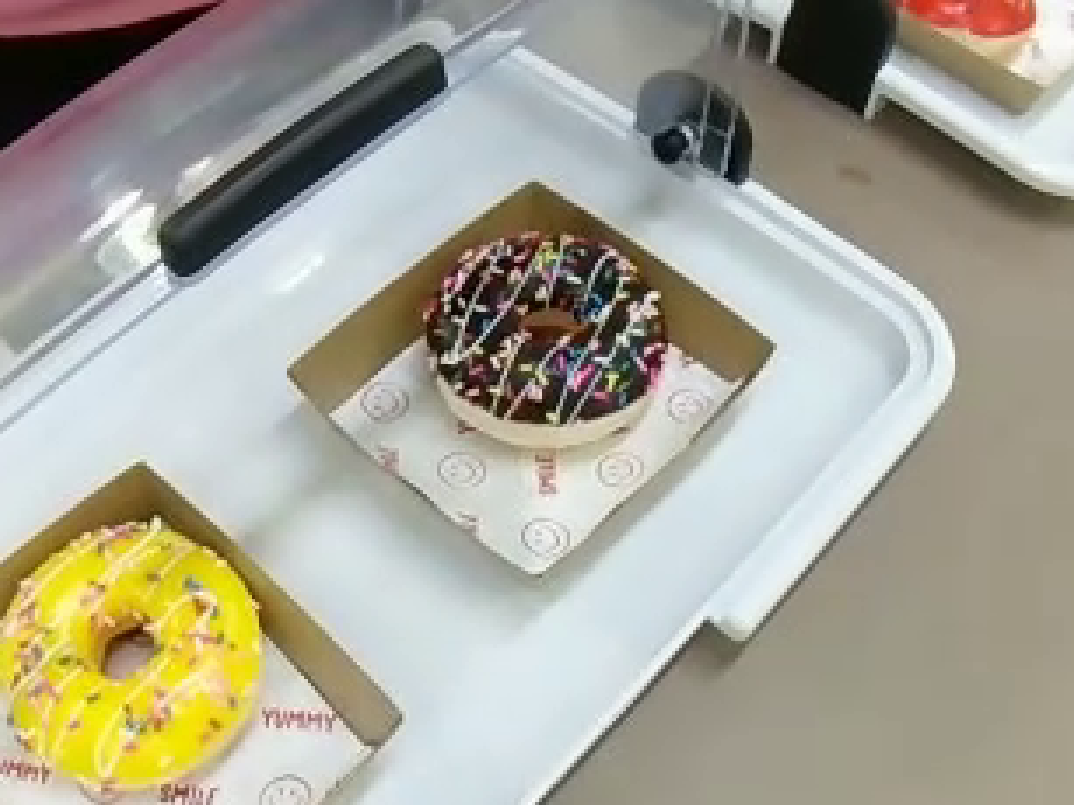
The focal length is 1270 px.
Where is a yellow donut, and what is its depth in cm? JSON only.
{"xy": [120, 733], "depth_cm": 39.8}
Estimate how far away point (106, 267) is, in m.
0.303
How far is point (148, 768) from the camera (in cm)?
39.8
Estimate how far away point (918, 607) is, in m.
0.468
